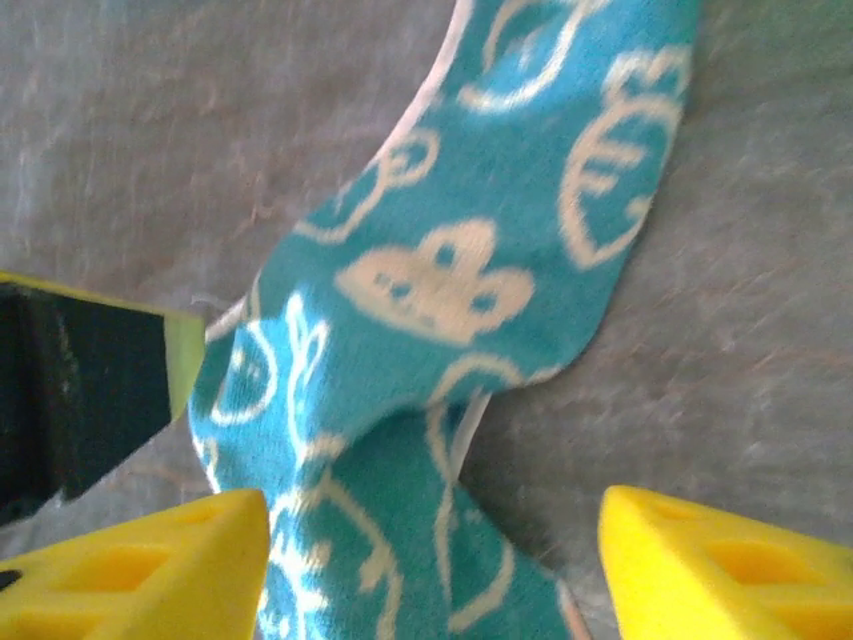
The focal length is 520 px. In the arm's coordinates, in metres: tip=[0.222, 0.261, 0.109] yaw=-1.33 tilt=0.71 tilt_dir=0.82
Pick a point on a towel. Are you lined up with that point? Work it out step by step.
Towel: pixel (455, 276)
Going straight down, the gripper lands at: (548, 451)
Offset right in the image ≈ -0.022 m
Offset up in the image ≈ 0.057 m
Image right, in the arm's axes = (cos(yaw), sin(yaw)) = (cos(-1.33), sin(-1.33)) = (0.238, -0.971)
Image up, in the arm's axes = (-sin(yaw), cos(yaw)) = (0.971, 0.238)
Move = offset right × image right + offset up × image up = -0.022 × (0.238, -0.971) + 0.057 × (0.971, 0.238) = (0.050, 0.035) m
Target = tip + move = (0.222, 0.261) + (0.050, 0.035) = (0.272, 0.296) m
Distance to move = √(0.050² + 0.035²) = 0.061 m
Lined up (within 0.02 m)? 0.061 ≥ 0.02, so no
